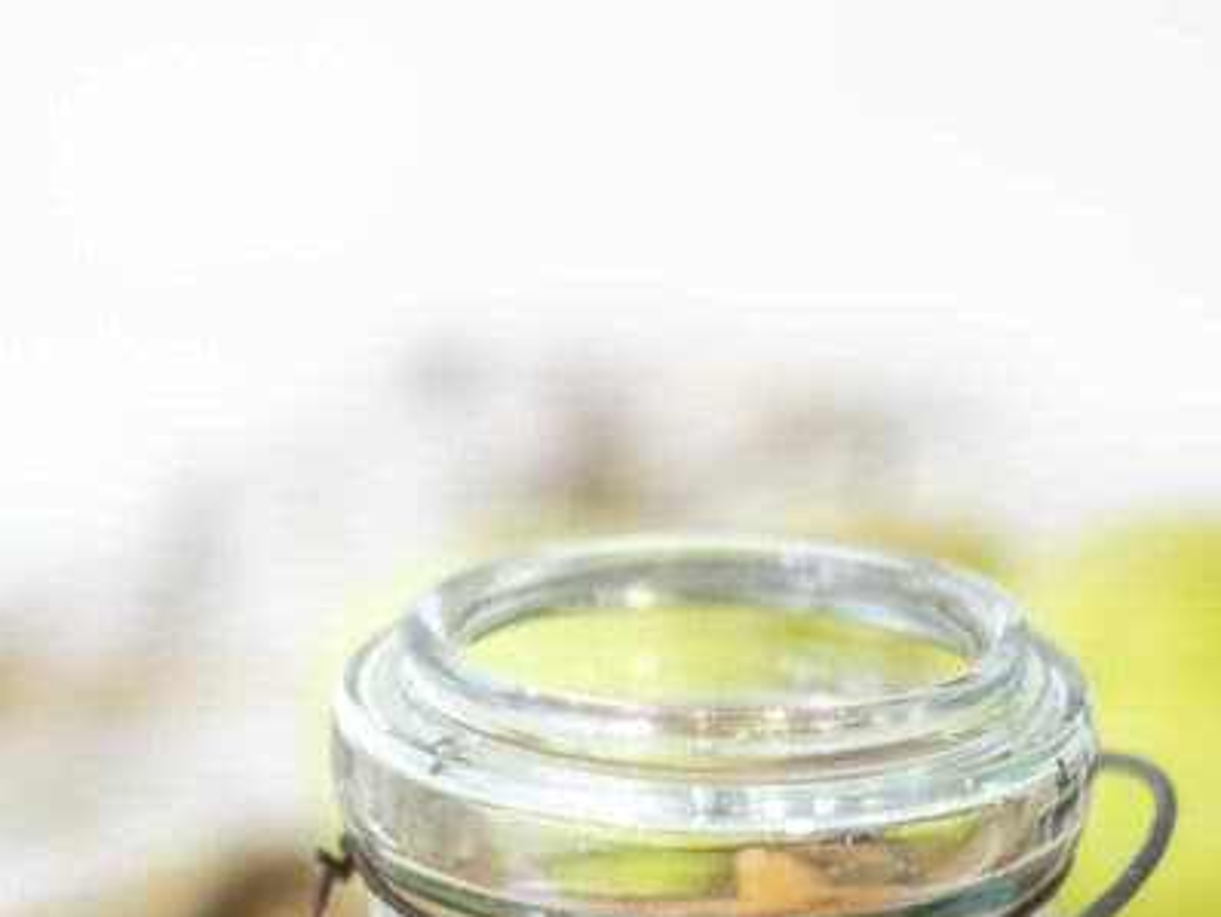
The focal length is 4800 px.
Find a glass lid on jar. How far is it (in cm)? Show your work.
Location: (716, 752)
Edge pixels: (335, 746), (1090, 759)
Size in the image = √((1090 - 335)² + (759 - 746)²) = 755 px
Real size ≈ 8.2 cm
Depth = focal length · real size / size in the image = 4800 · 8.2 / 755 = 52.1 cm
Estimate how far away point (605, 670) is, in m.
0.58
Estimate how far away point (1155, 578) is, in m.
0.76
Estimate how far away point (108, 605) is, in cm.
97.8
